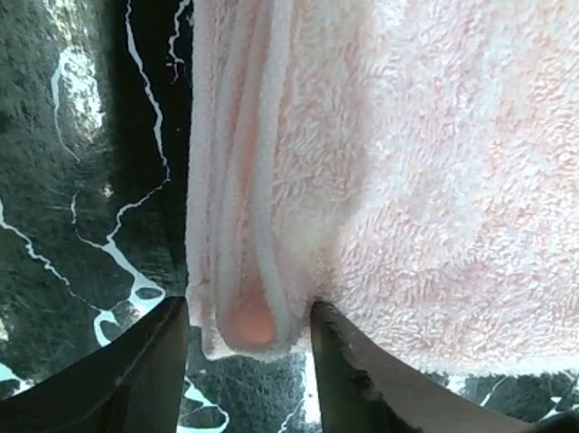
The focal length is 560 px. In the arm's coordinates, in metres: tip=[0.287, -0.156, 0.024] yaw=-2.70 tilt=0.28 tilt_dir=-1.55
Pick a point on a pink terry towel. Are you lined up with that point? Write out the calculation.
Pink terry towel: pixel (451, 134)
Spot straight below the gripper: (248, 317)
Error right in the image ≈ 0.044 m
Error up in the image ≈ 0.052 m
Image right, in the arm's axes = (cos(yaw), sin(yaw)) = (cos(-2.70), sin(-2.70)) = (-0.904, -0.427)
Image up, in the arm's axes = (-sin(yaw), cos(yaw)) = (0.427, -0.904)
Move = error right · image right + error up · image up = 0.044 · (-0.904, -0.427) + 0.052 · (0.427, -0.904) = (-0.018, -0.066) m
New position = tip + move = (0.287, -0.156) + (-0.018, -0.066) = (0.269, -0.222) m
Length of the move = √((-0.018)² + (-0.066)²) = 0.068 m
Lined up (within 0.02 m)? 0.068 ≥ 0.02, so no
